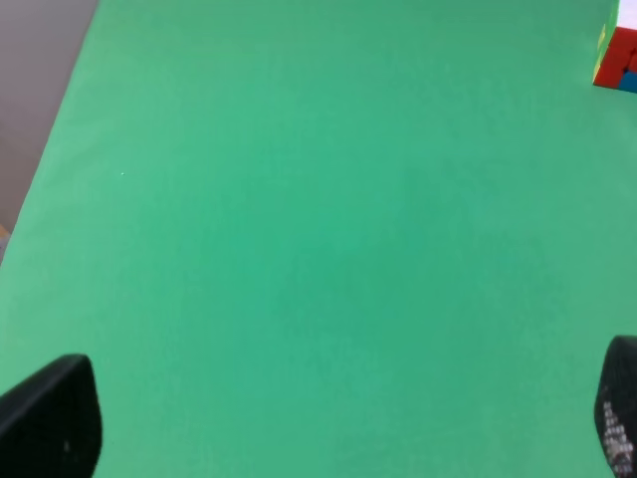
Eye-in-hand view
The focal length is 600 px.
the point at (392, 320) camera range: 37.3 cm
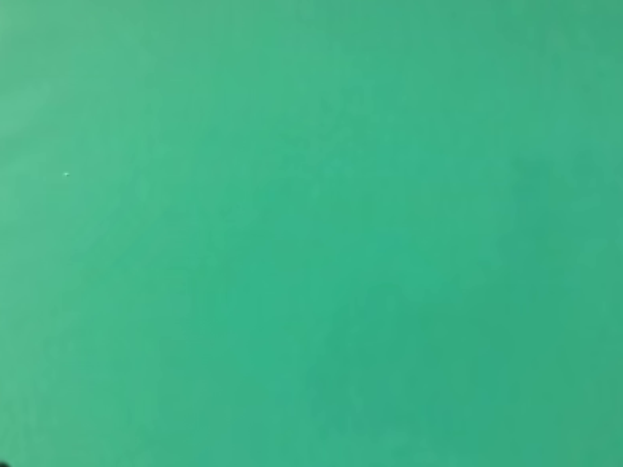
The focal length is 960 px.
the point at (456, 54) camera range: 47.8 cm
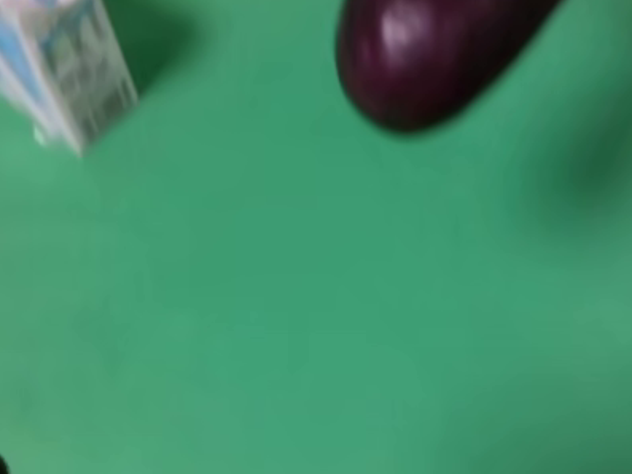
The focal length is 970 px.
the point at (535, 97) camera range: 44.7 cm
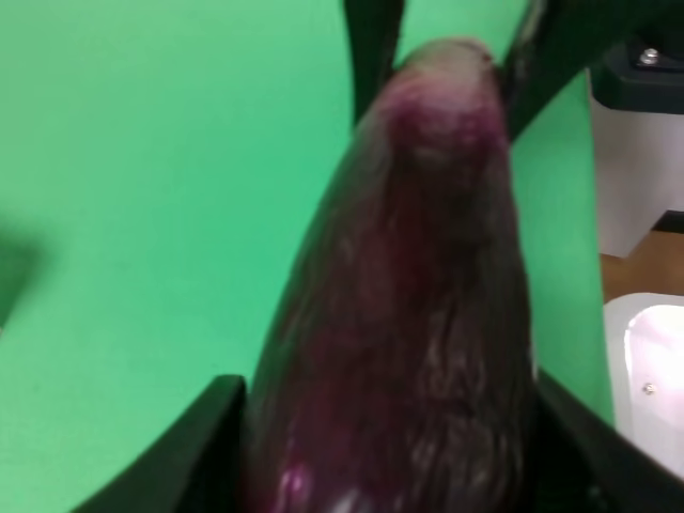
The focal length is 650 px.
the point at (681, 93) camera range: 32.5 cm
